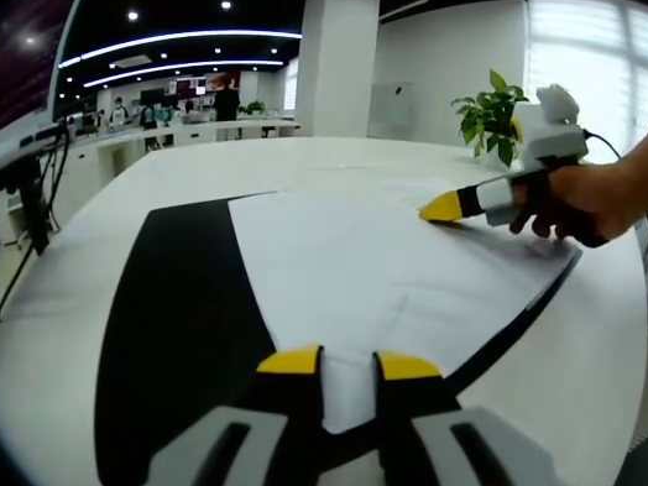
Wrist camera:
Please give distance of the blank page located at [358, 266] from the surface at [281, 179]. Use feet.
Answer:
0.9 ft
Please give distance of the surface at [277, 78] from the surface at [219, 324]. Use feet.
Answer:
24.8 ft
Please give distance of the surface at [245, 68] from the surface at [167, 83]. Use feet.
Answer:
7.4 ft
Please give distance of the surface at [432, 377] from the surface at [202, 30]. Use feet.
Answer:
18.0 ft
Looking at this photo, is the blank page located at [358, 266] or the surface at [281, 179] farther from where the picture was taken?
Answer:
The surface at [281, 179]
